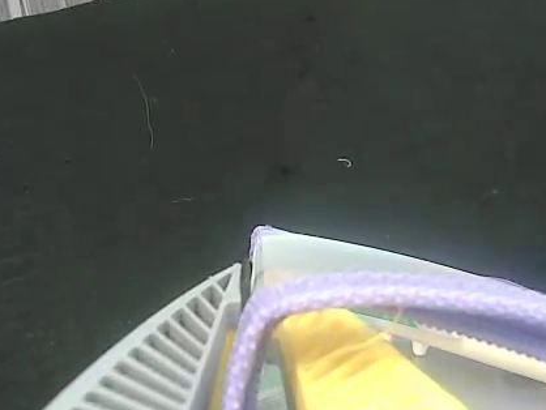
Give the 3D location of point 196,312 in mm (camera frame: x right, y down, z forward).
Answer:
(-15, 22, 121)

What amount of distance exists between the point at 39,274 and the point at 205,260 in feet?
0.228

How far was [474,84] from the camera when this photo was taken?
0.292 metres

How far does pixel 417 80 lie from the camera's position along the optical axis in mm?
292

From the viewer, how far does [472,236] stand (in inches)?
10.59

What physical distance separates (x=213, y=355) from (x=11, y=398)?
178mm

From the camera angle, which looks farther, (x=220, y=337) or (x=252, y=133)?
(x=252, y=133)

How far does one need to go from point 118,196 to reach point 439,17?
0.185 m

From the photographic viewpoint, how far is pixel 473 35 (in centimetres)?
30.1

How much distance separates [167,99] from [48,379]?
0.133 metres

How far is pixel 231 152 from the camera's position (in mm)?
279

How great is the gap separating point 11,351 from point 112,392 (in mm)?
180

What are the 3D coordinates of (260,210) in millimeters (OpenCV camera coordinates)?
(-6, 3, 272)

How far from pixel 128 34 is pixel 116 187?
0.257ft

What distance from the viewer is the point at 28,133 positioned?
0.279 metres

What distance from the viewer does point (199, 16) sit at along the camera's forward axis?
0.984 feet

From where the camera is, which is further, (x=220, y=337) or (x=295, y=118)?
(x=295, y=118)

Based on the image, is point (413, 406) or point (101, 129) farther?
point (101, 129)

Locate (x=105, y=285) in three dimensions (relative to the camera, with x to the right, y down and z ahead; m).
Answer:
(-0.072, 0.034, 0.261)

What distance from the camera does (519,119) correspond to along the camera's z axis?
0.286 metres

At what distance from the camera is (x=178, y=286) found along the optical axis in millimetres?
261
